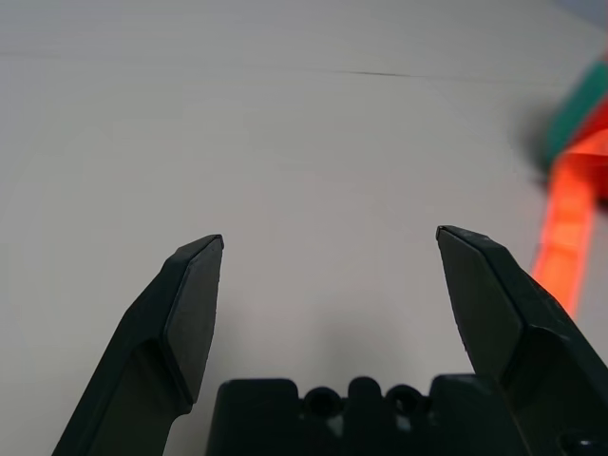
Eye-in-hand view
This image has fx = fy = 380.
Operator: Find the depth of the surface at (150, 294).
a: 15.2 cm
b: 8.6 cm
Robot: b
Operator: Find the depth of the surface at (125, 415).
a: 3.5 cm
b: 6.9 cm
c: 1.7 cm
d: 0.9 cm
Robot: b
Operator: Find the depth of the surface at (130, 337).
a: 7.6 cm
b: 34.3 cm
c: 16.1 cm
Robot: a
